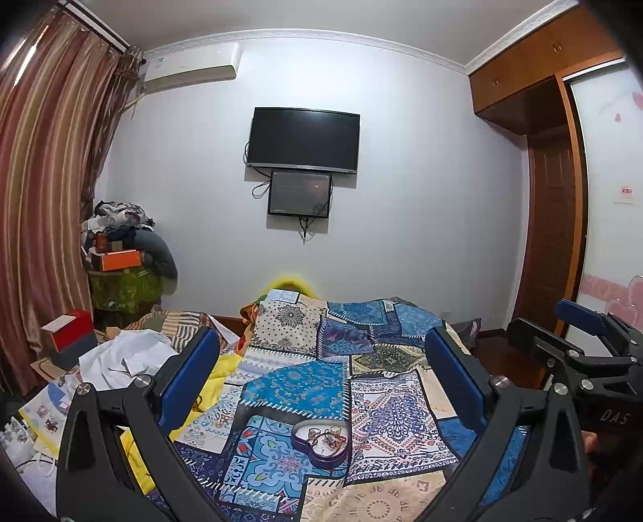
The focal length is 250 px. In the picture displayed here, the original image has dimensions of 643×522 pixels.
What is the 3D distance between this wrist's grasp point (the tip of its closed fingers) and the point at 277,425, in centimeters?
37.2

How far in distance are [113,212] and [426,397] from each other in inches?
75.58

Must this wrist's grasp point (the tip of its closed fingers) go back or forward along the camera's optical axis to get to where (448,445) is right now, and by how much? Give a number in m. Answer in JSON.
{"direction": "forward", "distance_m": 0.140}

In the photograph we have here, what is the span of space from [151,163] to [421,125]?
2.11m

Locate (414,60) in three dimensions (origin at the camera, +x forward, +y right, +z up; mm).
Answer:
(1481, 778, 1687)

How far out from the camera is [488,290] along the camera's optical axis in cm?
185.9

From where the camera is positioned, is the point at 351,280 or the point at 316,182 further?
the point at 351,280

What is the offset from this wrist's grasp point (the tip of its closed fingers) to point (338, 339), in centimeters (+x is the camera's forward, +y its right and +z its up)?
(72.2, 5.9, -25.5)

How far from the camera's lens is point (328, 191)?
155.4 cm

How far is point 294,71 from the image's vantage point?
1.46 metres

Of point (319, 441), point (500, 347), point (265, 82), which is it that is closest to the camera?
point (319, 441)

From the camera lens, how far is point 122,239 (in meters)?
1.17

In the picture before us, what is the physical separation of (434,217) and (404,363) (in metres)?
1.38

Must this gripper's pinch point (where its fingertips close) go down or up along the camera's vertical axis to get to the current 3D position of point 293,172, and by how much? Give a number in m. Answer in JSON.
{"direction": "up", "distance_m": 0.596}

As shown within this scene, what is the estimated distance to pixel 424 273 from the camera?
1776mm

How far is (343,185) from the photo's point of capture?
162.6cm

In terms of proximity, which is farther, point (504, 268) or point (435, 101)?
point (504, 268)

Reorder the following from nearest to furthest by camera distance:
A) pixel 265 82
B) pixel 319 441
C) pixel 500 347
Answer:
pixel 319 441
pixel 265 82
pixel 500 347

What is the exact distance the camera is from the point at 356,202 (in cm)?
165.1

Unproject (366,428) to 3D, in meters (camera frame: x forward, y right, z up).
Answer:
(0.377, 0.083, -0.317)

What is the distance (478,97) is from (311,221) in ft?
6.02

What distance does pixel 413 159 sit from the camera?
1625 millimetres

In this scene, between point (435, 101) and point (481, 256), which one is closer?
point (435, 101)

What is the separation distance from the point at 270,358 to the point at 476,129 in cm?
224.9

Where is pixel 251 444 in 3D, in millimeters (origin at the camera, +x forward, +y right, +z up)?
(318, -119, -313)

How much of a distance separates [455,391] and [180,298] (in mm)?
1963

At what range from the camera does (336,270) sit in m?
1.72
